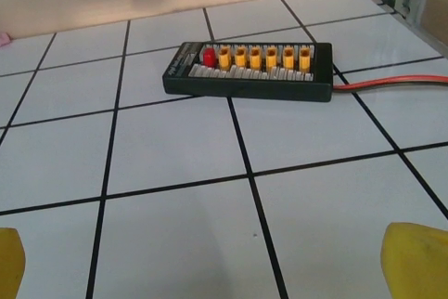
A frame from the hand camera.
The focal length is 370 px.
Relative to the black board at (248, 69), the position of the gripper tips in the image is lower.
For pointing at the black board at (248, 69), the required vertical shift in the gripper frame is down.
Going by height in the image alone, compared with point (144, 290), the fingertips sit higher.
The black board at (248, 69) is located 0.24 m from the end effector's fingertips.
